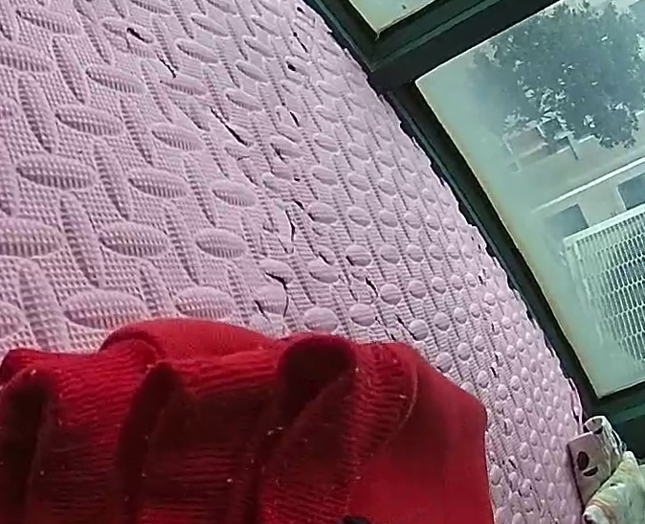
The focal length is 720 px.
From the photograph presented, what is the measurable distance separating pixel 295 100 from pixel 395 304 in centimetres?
14.7

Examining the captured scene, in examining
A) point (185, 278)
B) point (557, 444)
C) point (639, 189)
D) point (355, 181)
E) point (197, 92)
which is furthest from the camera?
point (639, 189)

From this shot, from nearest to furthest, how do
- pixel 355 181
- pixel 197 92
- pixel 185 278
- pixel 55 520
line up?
pixel 55 520 → pixel 185 278 → pixel 197 92 → pixel 355 181

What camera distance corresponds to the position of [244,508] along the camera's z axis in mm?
129

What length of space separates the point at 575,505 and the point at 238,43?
0.569 meters

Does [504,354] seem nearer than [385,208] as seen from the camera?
No

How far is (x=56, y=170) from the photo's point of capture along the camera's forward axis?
236mm

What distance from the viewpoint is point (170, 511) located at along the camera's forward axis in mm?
127

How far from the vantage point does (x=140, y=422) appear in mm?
131

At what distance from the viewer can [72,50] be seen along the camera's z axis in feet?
0.914

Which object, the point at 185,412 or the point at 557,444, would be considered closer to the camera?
the point at 185,412

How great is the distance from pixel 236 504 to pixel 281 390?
0.078 ft

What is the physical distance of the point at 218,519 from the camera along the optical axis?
0.129 metres

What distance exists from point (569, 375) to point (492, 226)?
259 mm

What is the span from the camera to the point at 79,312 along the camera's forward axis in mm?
215

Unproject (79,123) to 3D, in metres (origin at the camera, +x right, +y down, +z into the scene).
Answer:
(-0.090, -0.055, 0.258)

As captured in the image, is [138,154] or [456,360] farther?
[456,360]

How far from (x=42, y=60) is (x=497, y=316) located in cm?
52.1

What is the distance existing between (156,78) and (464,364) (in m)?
0.316

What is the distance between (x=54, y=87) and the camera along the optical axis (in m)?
0.256

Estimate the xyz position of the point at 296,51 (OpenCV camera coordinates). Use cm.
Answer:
(-1.4, -15.4, 50.8)

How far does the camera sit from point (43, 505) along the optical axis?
12.6 centimetres

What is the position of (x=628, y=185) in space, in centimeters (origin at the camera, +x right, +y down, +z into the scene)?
(36.1, -9.7, 77.8)
